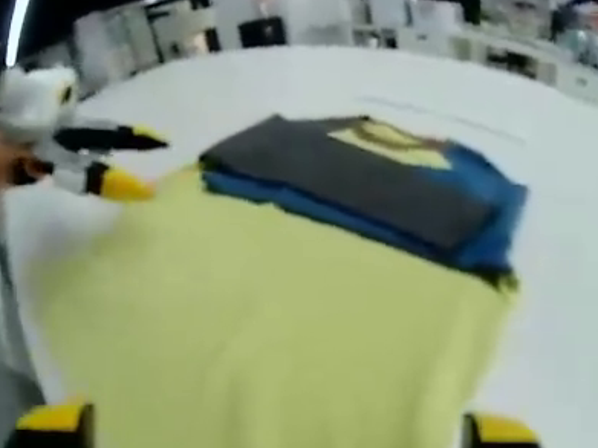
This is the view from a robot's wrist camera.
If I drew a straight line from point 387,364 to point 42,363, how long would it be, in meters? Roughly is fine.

0.25

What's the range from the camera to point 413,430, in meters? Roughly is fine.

0.13

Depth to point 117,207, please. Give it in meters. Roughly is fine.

0.33

